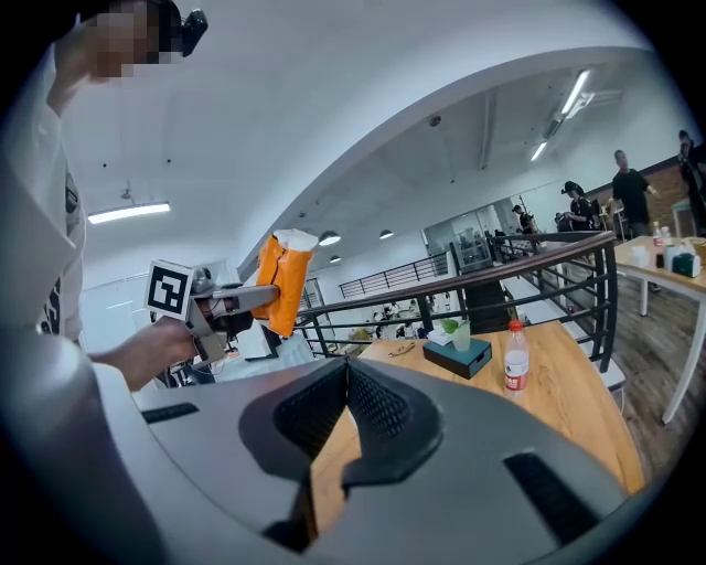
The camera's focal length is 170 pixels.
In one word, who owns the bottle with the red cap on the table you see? Unknown
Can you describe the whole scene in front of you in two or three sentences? I'm looking across a wooden table in a bright, white-walled indoor space with dark railings and strip lights. Someone on the left is using a hand-held gripper with a square black-and-white marker to hold up an orange item. Several people are standing in the background on the right, near another table.
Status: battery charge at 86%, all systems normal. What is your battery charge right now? My battery charge is at 86%.
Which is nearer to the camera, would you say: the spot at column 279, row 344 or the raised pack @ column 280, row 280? the raised pack @ column 280, row 280
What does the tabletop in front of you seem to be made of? It seems to be made of light brown wood.
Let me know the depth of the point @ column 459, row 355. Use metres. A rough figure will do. approx. 0.5 m
